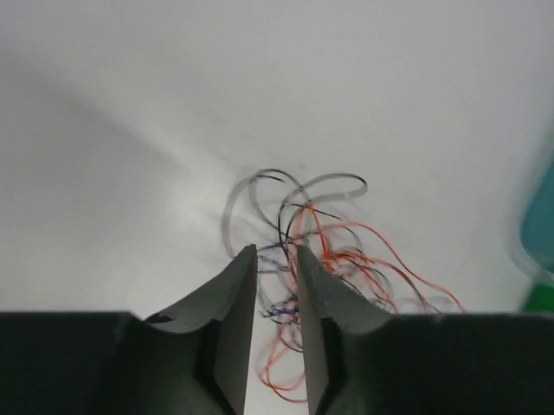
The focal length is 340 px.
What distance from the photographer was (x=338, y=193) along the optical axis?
338mm

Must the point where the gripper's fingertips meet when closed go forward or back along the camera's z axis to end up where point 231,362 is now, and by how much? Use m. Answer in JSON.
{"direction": "back", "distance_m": 0.066}

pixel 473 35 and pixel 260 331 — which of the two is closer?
pixel 260 331

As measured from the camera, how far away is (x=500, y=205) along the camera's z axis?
469 millimetres

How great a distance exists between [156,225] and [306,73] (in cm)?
18.0

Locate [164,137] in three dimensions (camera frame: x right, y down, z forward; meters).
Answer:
(-0.086, -0.056, 0.254)

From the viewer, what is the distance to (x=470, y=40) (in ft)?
1.226

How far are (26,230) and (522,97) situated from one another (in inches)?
21.85

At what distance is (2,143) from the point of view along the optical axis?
21.2cm

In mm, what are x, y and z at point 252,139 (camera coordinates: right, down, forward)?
(-22, -62, 286)

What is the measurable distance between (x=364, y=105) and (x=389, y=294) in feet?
0.731

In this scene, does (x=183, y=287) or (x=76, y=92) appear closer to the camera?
(x=76, y=92)

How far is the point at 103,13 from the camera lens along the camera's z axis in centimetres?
22.1

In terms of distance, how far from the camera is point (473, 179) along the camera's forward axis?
16.91 inches

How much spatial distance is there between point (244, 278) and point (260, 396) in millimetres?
297

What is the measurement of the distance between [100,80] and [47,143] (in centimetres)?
5.5

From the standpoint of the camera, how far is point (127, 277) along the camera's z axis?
264mm

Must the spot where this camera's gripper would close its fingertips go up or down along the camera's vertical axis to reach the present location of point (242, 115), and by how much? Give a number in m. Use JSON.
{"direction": "up", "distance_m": 0.097}

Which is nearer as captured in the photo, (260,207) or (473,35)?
(260,207)

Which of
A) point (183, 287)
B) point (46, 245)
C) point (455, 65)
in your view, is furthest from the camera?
point (455, 65)

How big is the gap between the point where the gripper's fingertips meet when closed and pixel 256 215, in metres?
0.155

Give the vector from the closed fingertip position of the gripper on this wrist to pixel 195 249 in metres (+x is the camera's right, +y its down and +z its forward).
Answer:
(-0.068, 0.013, 0.134)

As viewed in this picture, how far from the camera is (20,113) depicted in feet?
0.699

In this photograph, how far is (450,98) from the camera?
1.243ft

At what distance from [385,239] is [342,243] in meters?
0.061

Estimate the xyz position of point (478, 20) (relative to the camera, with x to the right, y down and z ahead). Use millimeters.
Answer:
(221, -214, 372)

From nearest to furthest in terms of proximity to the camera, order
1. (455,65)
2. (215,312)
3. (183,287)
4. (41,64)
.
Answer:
(215,312) → (41,64) → (183,287) → (455,65)
